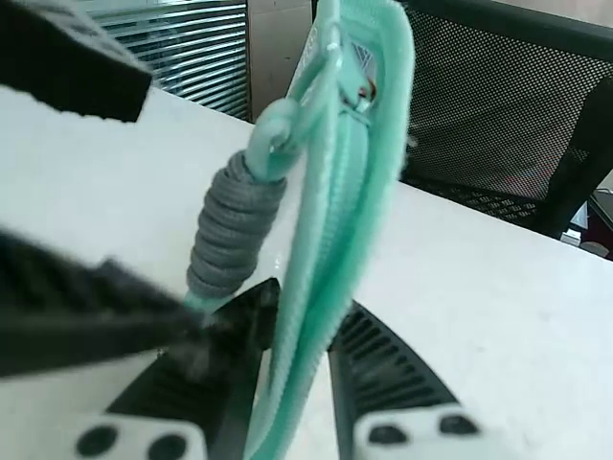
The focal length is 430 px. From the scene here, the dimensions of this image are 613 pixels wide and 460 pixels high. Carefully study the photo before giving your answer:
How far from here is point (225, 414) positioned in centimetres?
8.1

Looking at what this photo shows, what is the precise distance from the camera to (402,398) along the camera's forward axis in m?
0.086

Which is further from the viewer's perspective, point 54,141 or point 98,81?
point 54,141

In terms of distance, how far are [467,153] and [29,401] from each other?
61.9 cm

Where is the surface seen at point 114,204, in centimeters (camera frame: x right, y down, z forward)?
(-16.4, -2.1, 35.3)

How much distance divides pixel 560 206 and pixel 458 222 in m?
0.309

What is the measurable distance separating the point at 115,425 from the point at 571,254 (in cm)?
43.8

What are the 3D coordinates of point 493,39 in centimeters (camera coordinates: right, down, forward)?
(22.6, -24.2, 55.1)

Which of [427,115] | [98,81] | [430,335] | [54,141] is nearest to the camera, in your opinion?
[98,81]

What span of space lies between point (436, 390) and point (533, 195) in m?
0.656

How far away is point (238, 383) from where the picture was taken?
0.294 ft

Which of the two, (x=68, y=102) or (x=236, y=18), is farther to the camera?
(x=236, y=18)

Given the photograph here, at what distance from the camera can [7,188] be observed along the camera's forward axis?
0.346 m

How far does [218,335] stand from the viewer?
103mm

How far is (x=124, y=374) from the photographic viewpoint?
0.247 m

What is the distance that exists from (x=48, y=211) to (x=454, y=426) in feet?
1.144

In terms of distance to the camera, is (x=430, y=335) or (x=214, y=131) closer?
(x=430, y=335)

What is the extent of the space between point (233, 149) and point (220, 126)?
5.0 cm

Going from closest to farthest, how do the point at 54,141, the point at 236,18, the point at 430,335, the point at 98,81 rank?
the point at 98,81 < the point at 430,335 < the point at 54,141 < the point at 236,18

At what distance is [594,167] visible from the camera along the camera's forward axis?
22.96 inches

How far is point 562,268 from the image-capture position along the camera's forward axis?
15.50 inches

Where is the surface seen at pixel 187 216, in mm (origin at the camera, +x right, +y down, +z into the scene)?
(-107, -12, 357)

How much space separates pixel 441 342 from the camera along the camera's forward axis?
11.95 inches
